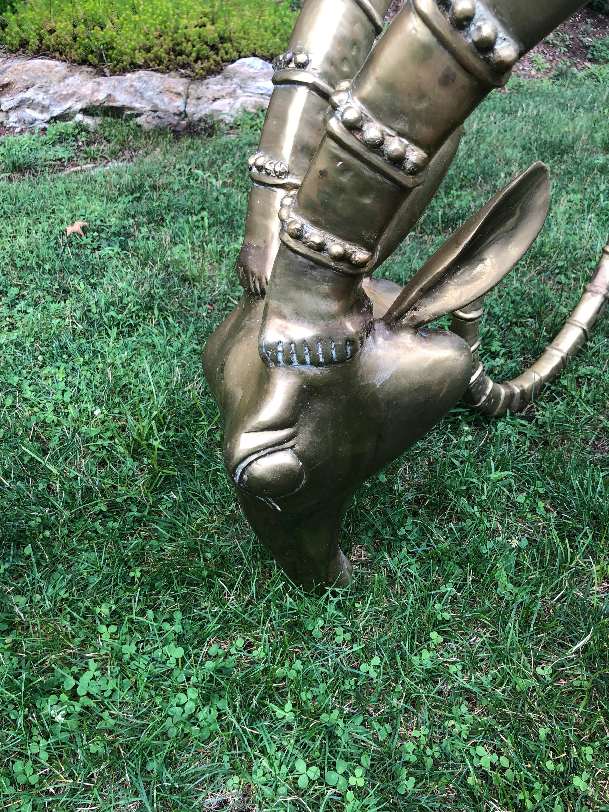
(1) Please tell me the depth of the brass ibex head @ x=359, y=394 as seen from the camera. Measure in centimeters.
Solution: 106.3 cm
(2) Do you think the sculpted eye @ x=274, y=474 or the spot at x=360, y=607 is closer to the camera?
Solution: The sculpted eye @ x=274, y=474
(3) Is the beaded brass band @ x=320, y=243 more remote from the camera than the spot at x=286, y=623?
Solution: No
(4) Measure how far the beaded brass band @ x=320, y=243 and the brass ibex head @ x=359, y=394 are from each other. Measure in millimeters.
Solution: 201 mm
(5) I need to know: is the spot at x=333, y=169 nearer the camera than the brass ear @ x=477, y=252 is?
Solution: Yes
